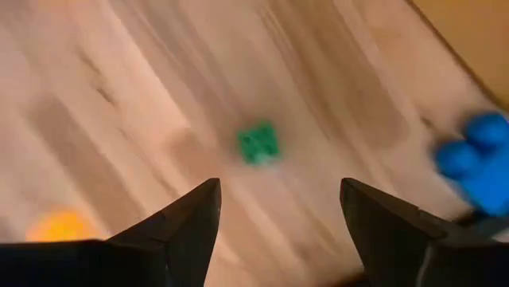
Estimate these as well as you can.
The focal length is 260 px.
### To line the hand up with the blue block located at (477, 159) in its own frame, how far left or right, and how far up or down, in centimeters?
Right by 15.7 centimeters; down by 2.5 centimeters.

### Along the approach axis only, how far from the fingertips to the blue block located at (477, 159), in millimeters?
85 millimeters.

